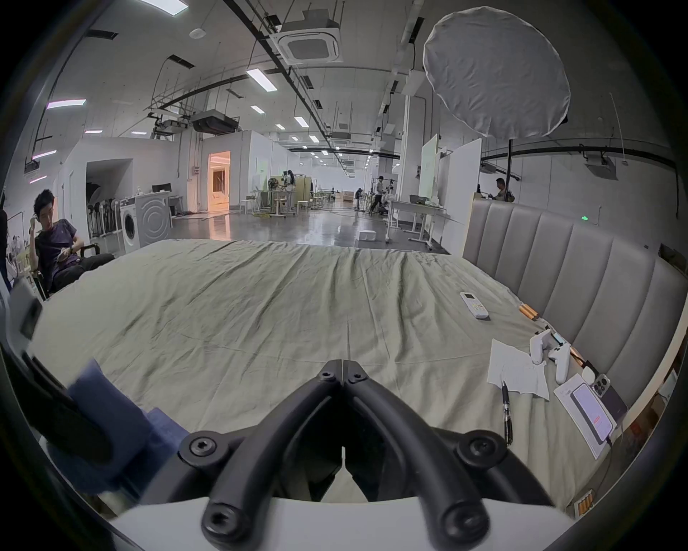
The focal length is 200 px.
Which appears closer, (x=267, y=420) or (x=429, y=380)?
(x=267, y=420)

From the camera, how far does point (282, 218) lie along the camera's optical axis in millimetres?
5145

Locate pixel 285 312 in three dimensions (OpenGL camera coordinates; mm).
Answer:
(-139, -85, -458)

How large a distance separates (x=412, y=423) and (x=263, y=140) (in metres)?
8.522

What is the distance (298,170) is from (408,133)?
416.4cm

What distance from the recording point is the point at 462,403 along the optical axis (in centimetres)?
24.9

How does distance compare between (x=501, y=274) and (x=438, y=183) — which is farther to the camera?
(x=438, y=183)

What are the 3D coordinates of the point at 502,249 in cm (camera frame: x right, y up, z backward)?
(68.0, 11.3, -69.7)

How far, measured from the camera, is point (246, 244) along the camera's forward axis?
38.08 inches

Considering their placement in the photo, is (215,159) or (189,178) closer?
(189,178)

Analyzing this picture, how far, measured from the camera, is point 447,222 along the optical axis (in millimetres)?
3065

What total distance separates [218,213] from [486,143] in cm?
1089.6

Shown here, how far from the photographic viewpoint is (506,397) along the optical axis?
0.786 ft

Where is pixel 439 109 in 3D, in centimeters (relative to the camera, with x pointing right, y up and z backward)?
(288.3, 504.0, -438.3)

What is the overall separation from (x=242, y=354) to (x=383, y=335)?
0.281m

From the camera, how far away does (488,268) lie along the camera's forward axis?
2.595 feet

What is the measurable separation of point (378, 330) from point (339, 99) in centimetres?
818.7

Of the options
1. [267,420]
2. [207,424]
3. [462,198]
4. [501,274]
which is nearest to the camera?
[267,420]

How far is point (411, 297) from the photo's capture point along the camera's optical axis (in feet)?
1.876

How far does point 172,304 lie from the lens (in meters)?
0.409

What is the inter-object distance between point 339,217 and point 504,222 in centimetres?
520.1

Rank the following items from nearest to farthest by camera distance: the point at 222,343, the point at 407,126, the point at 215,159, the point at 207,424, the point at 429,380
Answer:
the point at 207,424 → the point at 429,380 → the point at 222,343 → the point at 407,126 → the point at 215,159

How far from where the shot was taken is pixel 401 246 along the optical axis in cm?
331.9
